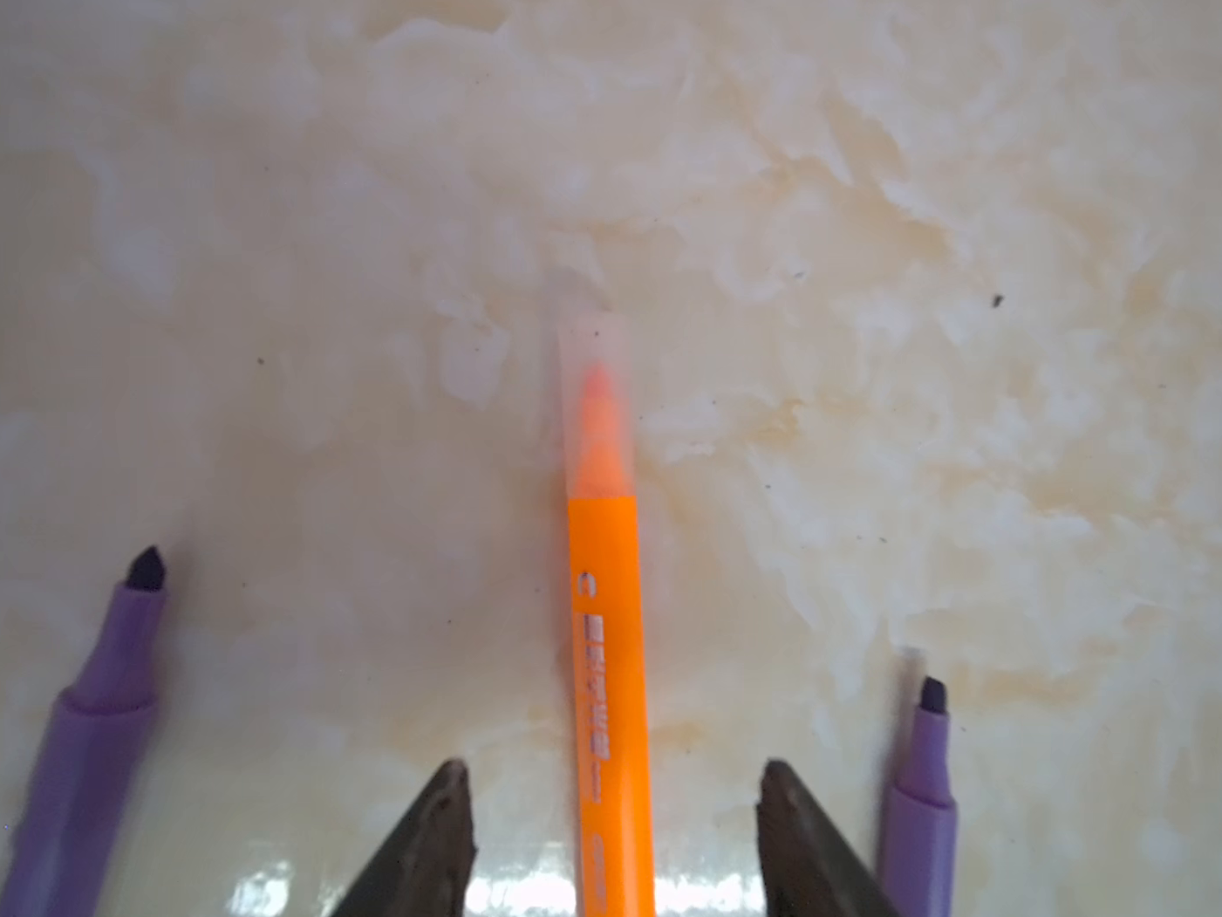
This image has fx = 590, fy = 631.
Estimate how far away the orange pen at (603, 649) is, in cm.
12.1
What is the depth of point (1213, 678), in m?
0.177
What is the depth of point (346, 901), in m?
0.068
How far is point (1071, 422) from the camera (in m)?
0.165
